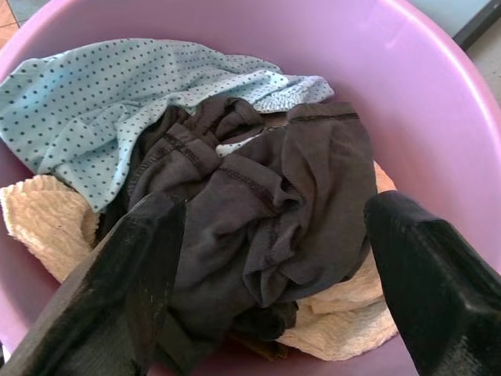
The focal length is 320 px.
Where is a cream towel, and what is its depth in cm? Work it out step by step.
Position in the image: (49, 217)
Opposite edges: (23, 243), (73, 191)
Span in the image = √((73 − 23)² + (243 − 191)²) = 72 px
Real span ≈ 3.7 cm
Depth = focal length × real span ÷ span in the image = 320 × 3.7 ÷ 72 = 16.4 cm
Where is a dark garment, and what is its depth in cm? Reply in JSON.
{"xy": [103, 294], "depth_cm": 5.6}
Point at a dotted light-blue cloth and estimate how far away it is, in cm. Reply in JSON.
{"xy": [77, 107], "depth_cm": 19.5}
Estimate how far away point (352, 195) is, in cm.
18.8
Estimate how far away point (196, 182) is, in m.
0.191
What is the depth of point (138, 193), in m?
0.183
